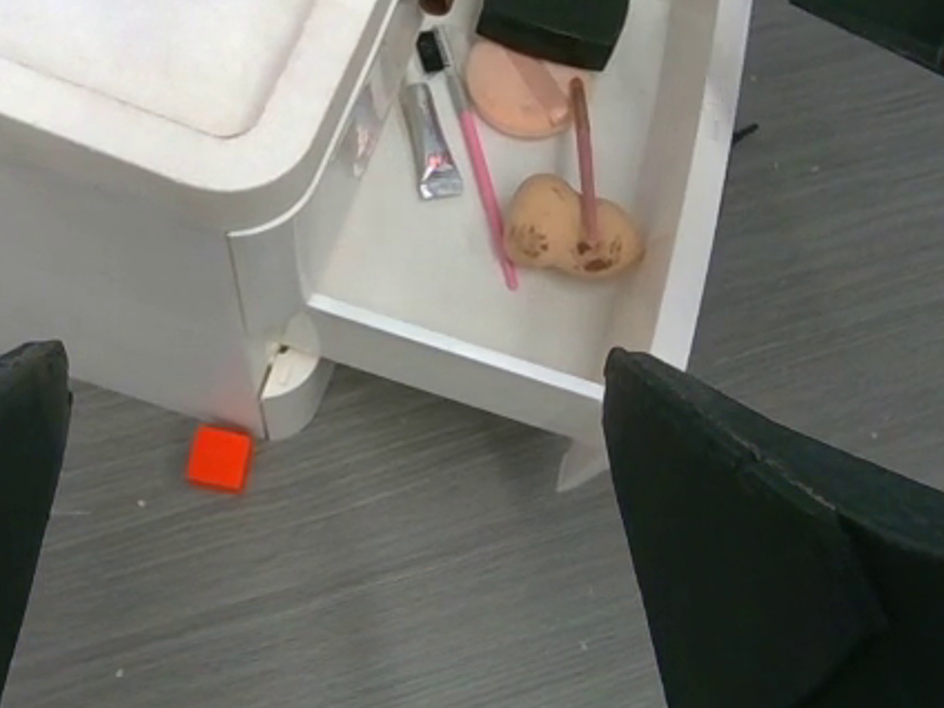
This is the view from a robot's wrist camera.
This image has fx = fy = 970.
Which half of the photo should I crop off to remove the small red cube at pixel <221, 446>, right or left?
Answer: Left
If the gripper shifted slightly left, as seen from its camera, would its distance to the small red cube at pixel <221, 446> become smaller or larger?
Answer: Smaller
